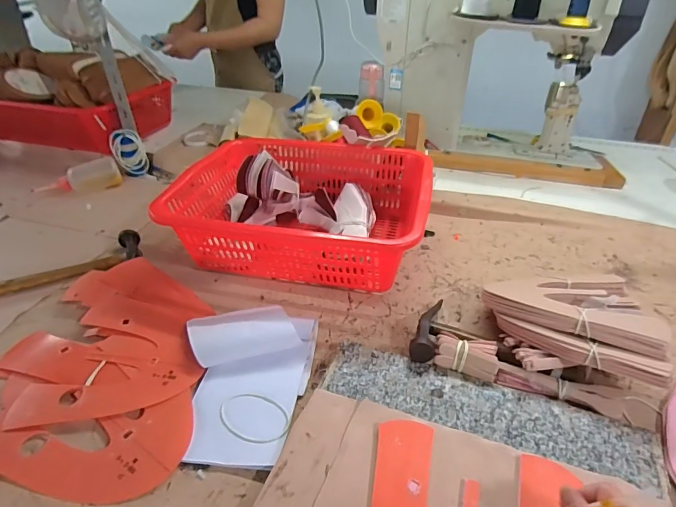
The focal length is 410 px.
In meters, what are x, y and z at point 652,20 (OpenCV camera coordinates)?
(1.324, -0.984, 1.611)

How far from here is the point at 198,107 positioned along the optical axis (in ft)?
3.957

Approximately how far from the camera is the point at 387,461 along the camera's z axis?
0.430m

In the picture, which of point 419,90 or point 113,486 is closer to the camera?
point 113,486

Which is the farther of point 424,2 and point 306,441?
point 424,2

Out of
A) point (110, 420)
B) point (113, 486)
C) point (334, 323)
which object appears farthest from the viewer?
point (334, 323)

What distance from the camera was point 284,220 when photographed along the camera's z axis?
80.1 centimetres

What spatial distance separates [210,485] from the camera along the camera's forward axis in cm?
44.2

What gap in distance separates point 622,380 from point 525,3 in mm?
709

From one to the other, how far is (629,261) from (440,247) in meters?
0.349

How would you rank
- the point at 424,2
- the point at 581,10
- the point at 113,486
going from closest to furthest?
the point at 113,486 → the point at 581,10 → the point at 424,2

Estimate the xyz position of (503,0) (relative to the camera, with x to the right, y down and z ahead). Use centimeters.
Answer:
(34.2, -52.2, 81.5)

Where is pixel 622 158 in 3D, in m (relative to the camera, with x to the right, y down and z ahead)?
(0.746, -0.250, 1.007)

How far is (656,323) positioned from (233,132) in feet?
2.875

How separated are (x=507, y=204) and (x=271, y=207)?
0.499 m

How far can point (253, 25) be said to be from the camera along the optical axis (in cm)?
126.8

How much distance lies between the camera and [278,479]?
42.6 centimetres

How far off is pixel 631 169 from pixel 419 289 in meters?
0.707

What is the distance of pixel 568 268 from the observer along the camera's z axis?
709mm

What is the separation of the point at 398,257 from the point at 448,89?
0.538m

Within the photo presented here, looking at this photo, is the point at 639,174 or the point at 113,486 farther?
the point at 639,174

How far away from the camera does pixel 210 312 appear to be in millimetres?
652

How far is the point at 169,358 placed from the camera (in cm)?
56.2
